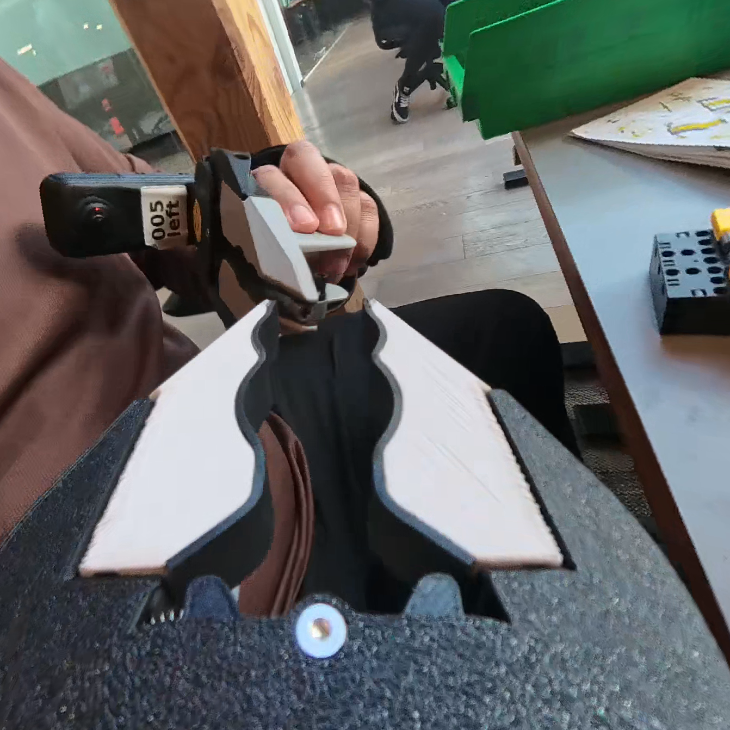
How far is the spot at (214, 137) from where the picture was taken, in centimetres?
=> 74.9 cm.
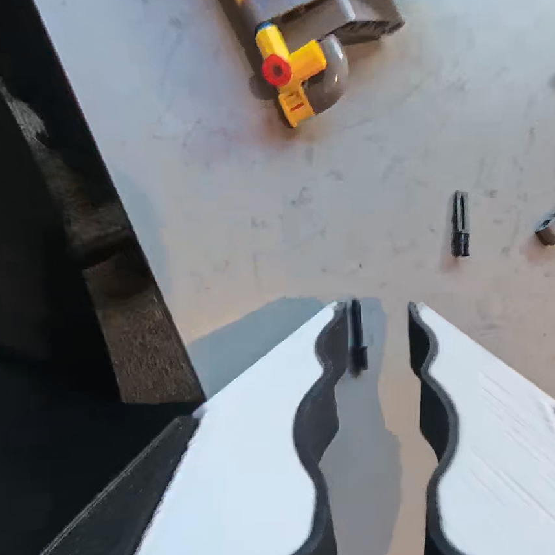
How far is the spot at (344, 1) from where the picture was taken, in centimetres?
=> 16.7 cm.
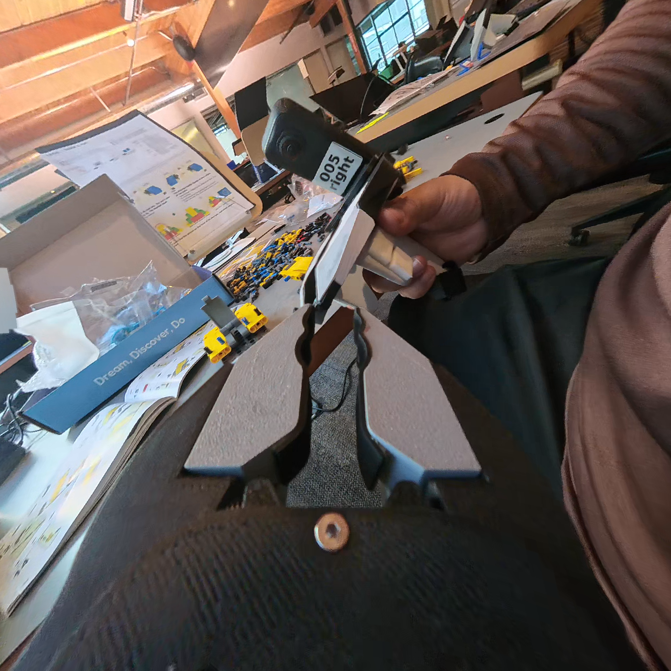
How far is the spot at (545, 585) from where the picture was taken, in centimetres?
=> 4.5 cm.
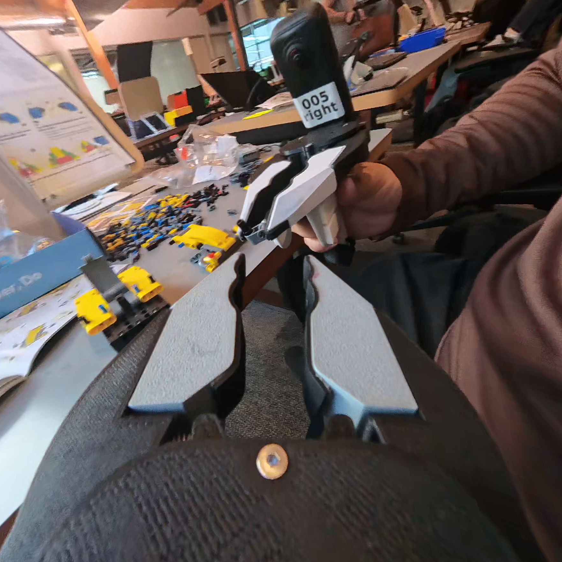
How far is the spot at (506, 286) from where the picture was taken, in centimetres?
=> 18.5 cm.
